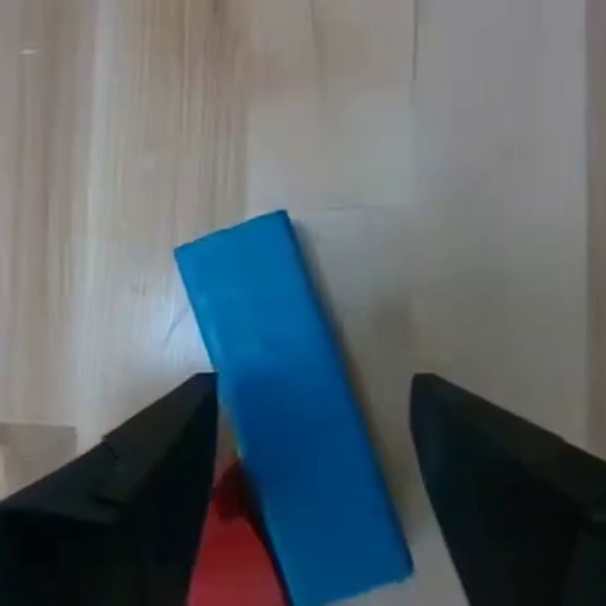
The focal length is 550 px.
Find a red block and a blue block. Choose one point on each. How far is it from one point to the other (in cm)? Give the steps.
Red block: pixel (226, 536), depth ~ 12.9 cm
Blue block: pixel (288, 438), depth ~ 12.2 cm
Difference across the image ~ 2.9 cm
Depth difference = 12.9 - 12.2 = 0.7 cm
Distance = sqrt(difference across the image**2 + depth difference**2) = sqrt(2.9**2 + 0.7**2) = 3.0 cm
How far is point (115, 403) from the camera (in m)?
0.145
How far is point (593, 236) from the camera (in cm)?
13.6
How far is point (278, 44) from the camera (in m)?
0.145
